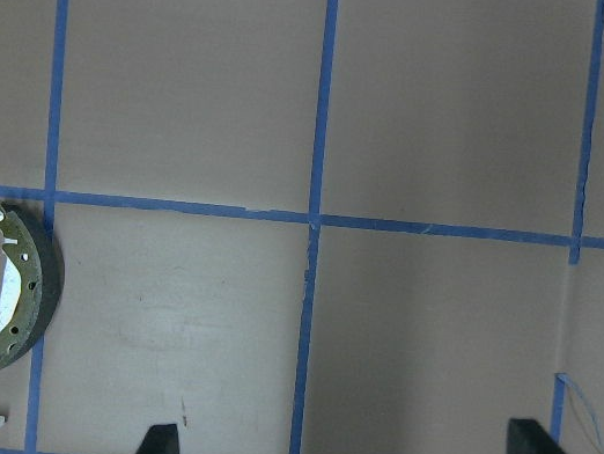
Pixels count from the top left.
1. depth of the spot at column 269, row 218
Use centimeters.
48.6 centimeters
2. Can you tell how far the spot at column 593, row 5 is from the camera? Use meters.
0.492 meters
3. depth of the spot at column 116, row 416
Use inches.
19.1 inches
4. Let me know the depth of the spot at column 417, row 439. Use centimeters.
49.1 centimeters
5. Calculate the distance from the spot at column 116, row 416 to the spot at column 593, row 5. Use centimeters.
57.2 centimeters
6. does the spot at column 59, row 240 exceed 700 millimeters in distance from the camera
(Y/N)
N
